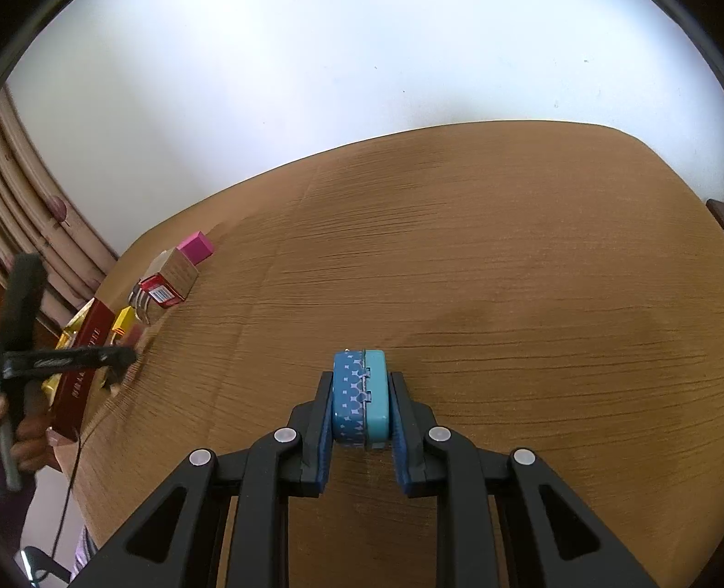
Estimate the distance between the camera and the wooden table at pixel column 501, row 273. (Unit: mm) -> Roughly 147 millimeters
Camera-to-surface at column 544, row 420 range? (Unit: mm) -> Roughly 90 millimeters
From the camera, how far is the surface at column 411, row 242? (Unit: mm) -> Roughly 186 millimeters
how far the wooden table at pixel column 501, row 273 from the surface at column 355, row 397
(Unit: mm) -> Roughly 109 millimeters
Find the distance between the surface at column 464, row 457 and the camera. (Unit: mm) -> Roughly 61 millimeters
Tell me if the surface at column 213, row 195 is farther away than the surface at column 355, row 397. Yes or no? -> Yes
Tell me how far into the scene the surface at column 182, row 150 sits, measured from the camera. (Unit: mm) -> Roughly 457 millimeters
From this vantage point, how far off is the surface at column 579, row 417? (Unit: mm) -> Roughly 84 millimeters
